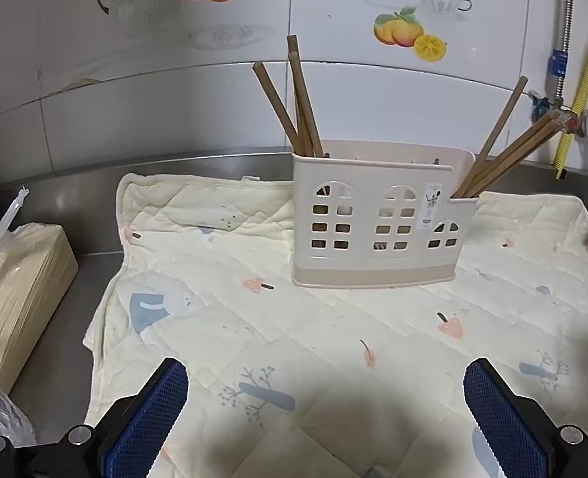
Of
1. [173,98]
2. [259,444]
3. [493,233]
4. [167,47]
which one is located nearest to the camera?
[259,444]

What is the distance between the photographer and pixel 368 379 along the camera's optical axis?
263mm

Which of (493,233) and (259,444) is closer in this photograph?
(259,444)

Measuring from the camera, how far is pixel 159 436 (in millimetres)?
83

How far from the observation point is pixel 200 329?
306 mm

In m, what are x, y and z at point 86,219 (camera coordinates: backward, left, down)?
(-0.405, 0.280, -0.031)

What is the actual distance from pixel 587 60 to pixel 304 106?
0.510 metres

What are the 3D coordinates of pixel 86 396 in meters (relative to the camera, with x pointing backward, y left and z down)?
(-0.244, 0.190, 0.134)

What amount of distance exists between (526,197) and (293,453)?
1.616 feet

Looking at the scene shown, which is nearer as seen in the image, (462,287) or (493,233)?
(462,287)

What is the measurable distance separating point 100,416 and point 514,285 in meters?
0.463

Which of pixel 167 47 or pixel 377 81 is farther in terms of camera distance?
pixel 377 81

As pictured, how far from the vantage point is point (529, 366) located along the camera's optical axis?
25.6cm

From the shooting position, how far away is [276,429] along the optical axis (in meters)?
0.225

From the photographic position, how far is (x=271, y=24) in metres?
0.340

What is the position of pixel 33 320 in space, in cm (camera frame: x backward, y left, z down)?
(-28.5, 28.3, 7.9)

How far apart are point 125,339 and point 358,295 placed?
239 mm

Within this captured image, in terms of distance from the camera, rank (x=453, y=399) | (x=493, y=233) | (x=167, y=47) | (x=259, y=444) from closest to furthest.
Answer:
1. (x=259, y=444)
2. (x=453, y=399)
3. (x=167, y=47)
4. (x=493, y=233)

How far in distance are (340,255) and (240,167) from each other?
0.158 m

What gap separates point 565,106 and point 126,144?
661mm

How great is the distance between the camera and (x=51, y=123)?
359mm

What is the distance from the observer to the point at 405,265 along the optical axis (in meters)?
0.353

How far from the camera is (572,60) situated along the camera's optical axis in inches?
14.01
